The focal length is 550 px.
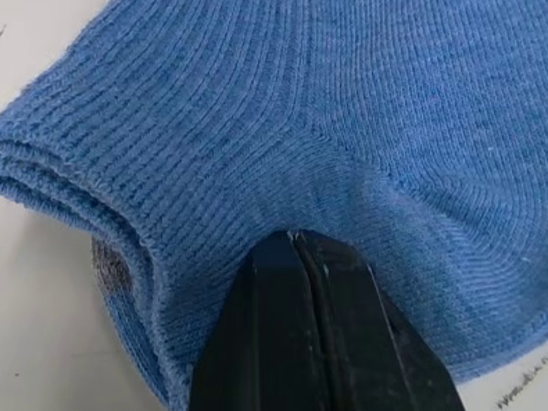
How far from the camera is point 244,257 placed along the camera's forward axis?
0.085m

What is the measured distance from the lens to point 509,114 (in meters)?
0.106

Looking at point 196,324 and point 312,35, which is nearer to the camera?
point 196,324

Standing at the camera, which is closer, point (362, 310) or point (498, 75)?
point (362, 310)

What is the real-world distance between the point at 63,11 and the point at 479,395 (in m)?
0.125

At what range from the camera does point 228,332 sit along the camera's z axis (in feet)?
0.229

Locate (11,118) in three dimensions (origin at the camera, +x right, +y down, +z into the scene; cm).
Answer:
(-3.6, -1.2, 7.2)

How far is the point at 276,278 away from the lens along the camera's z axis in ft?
0.241

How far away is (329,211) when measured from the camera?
0.324 ft

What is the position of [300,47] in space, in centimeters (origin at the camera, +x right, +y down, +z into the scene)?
(0.5, -3.2, 11.0)

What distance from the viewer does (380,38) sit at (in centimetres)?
11.5

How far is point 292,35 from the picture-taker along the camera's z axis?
4.37 inches

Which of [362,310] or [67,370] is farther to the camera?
[67,370]

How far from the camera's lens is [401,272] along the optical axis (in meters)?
0.095

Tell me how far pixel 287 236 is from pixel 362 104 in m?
0.036

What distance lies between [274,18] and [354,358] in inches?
2.93

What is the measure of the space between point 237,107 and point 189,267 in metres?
0.032

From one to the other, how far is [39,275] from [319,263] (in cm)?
6.0

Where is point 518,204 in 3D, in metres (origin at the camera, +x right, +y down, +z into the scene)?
(0.044, 0.000, 0.100)

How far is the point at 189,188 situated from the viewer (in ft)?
0.277

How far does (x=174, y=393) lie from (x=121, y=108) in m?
0.046
